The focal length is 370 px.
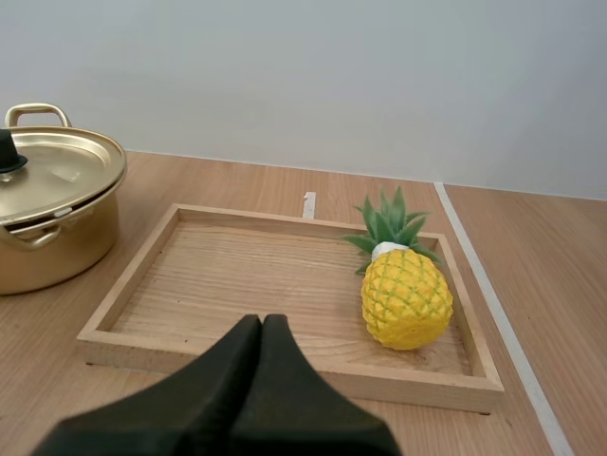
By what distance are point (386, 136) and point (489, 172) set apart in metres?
0.144

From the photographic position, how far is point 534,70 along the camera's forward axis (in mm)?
393

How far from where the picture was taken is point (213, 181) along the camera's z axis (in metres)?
0.438

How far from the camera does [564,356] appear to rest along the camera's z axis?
270 millimetres

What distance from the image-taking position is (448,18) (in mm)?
369

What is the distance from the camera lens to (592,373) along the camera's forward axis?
0.853ft

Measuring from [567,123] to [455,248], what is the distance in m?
0.218

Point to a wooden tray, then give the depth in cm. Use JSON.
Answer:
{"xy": [238, 275], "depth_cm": 29.9}

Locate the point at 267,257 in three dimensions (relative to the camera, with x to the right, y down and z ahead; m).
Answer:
(-0.033, 0.023, 0.321)

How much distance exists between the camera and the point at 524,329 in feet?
0.947

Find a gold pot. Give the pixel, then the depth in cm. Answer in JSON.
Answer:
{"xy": [52, 214], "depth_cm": 23.9}

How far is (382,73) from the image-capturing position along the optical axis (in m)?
0.407

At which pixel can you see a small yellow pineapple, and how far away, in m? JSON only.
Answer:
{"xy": [407, 295], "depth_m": 0.221}

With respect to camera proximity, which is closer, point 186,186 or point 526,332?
point 526,332

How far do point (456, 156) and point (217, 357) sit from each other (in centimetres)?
44.7

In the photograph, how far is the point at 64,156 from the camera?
0.312 metres

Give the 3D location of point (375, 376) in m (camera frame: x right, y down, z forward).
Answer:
(0.041, 0.087, 0.219)

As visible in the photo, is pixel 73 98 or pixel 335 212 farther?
pixel 73 98

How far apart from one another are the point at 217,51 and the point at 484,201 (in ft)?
1.180

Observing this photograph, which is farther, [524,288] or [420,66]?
[420,66]
